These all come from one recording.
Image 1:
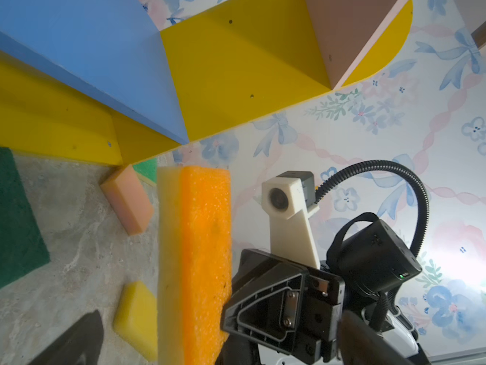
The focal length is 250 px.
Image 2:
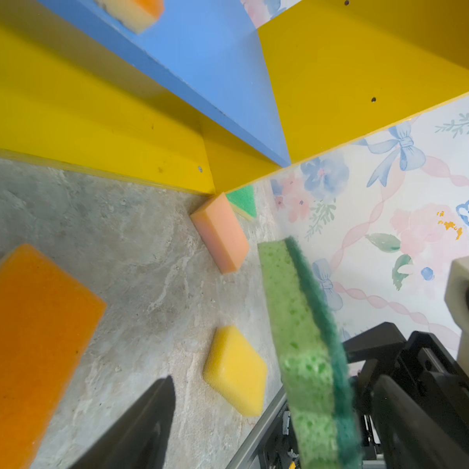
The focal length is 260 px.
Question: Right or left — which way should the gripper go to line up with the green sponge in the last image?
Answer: left

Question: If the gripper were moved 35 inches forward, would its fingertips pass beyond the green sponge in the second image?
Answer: yes

